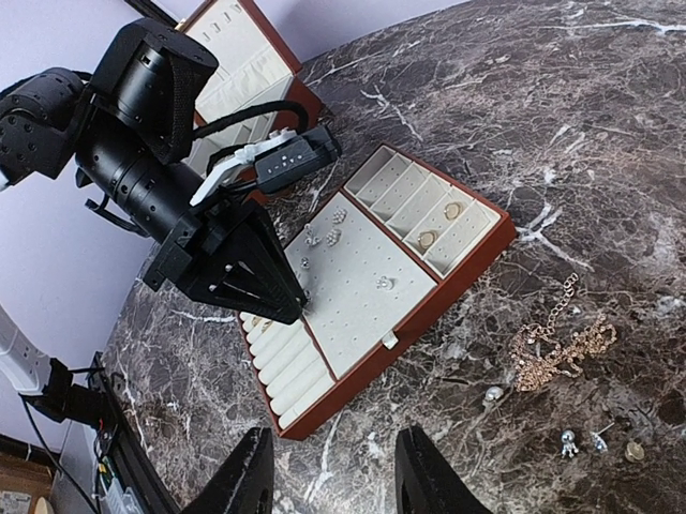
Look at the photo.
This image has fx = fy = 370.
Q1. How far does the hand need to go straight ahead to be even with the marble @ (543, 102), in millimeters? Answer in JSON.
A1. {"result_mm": 218}

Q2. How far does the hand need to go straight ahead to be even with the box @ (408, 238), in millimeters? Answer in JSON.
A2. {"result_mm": 172}

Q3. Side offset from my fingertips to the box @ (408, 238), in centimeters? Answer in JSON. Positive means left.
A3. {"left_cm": -5.2}

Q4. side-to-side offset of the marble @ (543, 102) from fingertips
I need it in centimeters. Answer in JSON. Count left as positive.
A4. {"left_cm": -17.2}

